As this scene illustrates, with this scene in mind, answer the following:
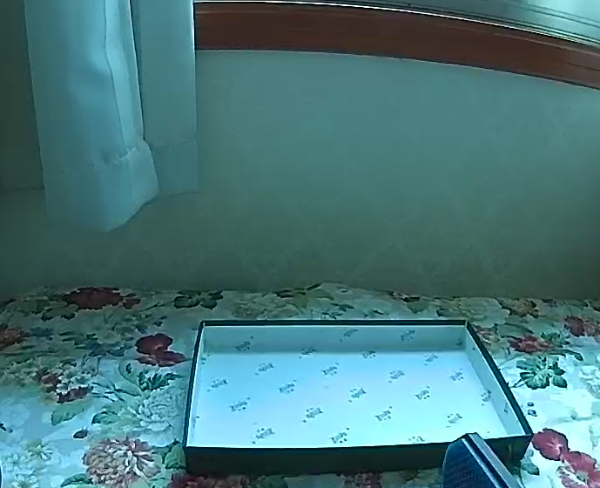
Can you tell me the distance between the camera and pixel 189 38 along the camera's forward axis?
642 mm

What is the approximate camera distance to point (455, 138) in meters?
0.80

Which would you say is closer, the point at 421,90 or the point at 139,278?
the point at 421,90

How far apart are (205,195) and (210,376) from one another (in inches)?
12.49

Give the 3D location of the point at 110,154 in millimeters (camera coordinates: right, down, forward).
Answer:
(-209, -103, 569)

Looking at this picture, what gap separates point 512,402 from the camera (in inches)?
20.11

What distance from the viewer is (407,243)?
85.5 cm

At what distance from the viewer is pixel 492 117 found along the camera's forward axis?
2.583 feet

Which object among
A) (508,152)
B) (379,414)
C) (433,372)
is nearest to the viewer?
(379,414)

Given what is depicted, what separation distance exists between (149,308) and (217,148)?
0.25 meters

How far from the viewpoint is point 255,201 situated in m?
0.81

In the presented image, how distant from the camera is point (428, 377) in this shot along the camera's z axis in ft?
1.94

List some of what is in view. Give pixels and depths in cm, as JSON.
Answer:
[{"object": "floral cloth", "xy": [65, 392], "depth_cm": 52.7}, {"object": "empty tray", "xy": [475, 352], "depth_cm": 61.1}]

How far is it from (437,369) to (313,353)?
0.15 metres

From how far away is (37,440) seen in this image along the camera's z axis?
454 millimetres

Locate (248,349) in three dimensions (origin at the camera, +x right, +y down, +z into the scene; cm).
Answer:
(-6.0, 12.4, 62.6)

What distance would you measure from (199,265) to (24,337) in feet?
0.98

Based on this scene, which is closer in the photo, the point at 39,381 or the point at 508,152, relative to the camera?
the point at 39,381
